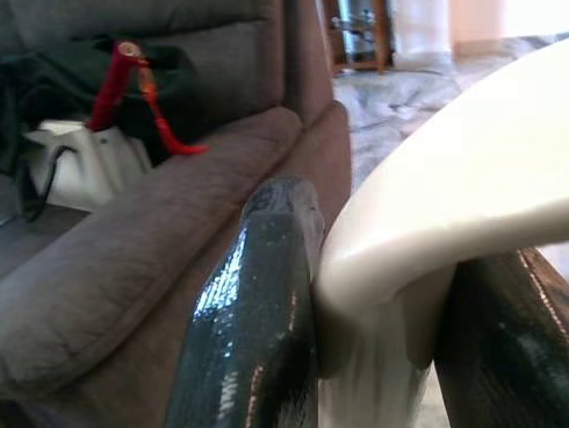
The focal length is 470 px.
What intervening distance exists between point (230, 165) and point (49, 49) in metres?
0.426

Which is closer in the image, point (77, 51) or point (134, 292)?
point (134, 292)

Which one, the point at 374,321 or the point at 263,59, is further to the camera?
the point at 263,59

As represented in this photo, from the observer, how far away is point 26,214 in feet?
3.218

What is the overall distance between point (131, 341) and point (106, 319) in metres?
0.047

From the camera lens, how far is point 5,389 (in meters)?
0.536

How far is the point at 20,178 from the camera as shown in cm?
99.2

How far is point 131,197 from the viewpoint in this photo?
79.4 centimetres

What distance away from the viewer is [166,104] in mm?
824

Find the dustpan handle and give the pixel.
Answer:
(499,180)

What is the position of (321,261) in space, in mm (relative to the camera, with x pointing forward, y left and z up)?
(66, -5, -7)

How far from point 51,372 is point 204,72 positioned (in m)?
0.602

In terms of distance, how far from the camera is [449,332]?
0.074m

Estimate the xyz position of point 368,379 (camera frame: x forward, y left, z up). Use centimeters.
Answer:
(7.7, -1.4, -2.7)

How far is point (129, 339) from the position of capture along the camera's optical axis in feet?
1.939

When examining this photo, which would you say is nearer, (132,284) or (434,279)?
(434,279)

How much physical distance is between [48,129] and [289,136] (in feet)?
1.529

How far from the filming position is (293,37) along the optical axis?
972 mm
